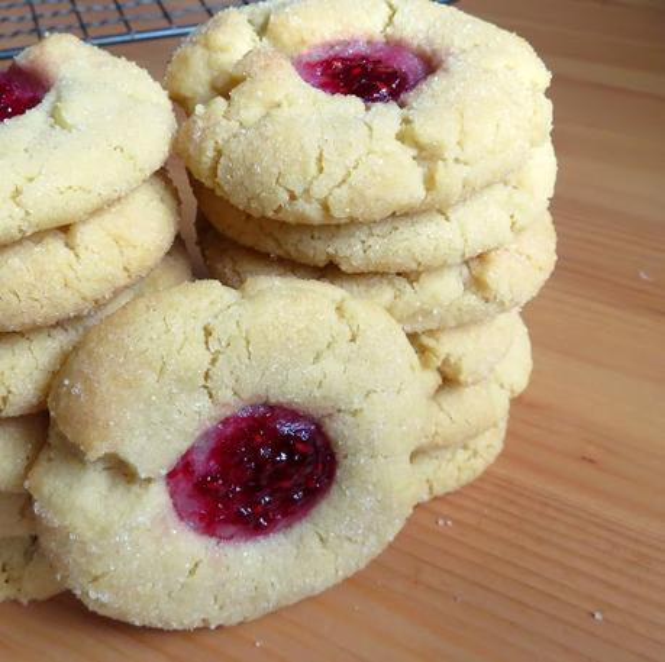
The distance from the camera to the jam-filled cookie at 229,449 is 10 inches.
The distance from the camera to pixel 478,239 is 10 inches.
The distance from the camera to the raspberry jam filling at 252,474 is 10 inches.
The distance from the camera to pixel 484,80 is 10 inches.
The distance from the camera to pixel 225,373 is 9 inches.
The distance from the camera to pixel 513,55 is 10 inches.
